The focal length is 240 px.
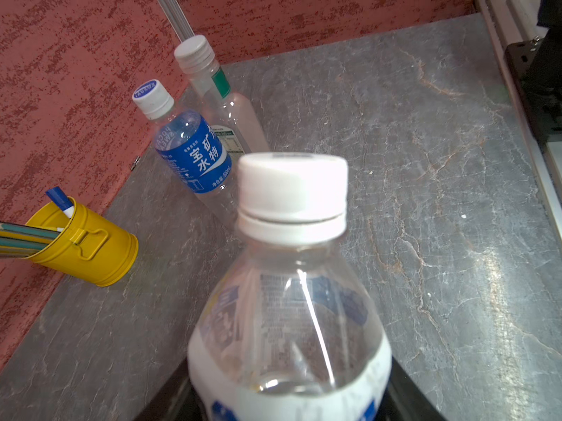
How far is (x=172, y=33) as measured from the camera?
69.3cm

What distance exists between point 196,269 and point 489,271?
1.203 ft

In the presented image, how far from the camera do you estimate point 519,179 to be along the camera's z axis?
279 millimetres

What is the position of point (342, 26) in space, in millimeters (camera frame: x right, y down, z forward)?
(160, -448, 606)

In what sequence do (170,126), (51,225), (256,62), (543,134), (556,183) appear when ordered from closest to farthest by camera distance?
(170,126) → (556,183) → (543,134) → (51,225) → (256,62)

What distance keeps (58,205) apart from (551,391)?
22.71 inches

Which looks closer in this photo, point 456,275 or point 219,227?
point 456,275

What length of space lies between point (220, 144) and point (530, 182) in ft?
1.222

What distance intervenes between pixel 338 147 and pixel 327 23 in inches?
16.38

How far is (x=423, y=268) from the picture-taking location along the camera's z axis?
0.866 feet

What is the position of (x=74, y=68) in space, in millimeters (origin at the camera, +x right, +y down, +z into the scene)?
(-407, -263, 478)

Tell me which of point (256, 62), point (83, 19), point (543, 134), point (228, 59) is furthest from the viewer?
point (228, 59)

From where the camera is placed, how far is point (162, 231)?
42.5cm

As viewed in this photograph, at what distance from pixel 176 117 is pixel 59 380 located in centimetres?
38.1

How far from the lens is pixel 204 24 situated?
690 millimetres

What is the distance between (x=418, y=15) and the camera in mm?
549

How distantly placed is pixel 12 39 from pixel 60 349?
0.472 meters

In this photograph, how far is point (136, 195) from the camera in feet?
1.654

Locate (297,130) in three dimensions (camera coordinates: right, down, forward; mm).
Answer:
(32, -143, 451)

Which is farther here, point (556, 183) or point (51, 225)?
point (51, 225)

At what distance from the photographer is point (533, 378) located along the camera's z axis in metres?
0.195

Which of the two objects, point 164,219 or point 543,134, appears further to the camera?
point 164,219

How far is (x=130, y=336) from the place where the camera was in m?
0.338
